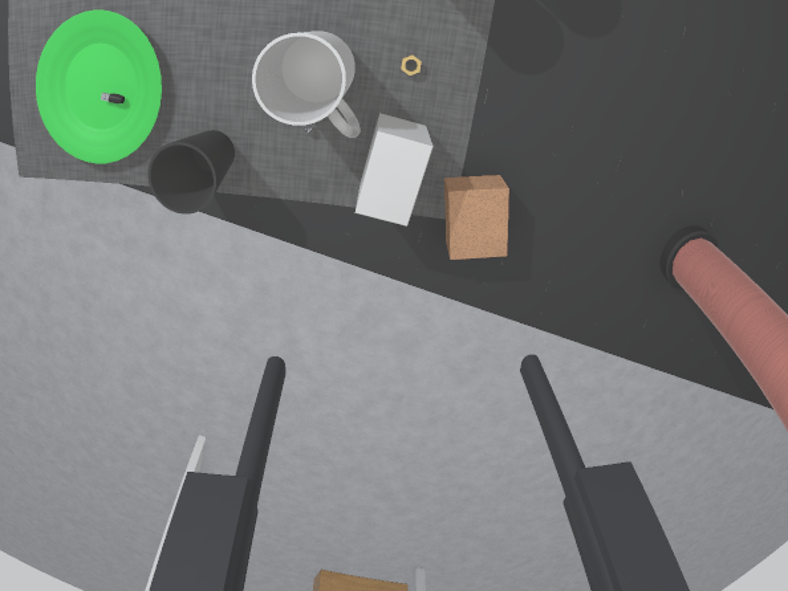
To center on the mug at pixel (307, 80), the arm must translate left.
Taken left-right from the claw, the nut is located 3 centimeters to the right.
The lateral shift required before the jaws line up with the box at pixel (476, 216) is 10 centimeters to the right.
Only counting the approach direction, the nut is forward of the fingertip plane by 37 centimeters.
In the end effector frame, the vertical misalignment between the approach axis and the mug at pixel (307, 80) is 6 centimeters up.
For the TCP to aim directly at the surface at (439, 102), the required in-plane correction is 6 centimeters to the right and 4 centimeters up.
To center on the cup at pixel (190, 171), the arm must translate left.
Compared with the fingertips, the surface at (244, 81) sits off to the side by 15 centimeters to the left.
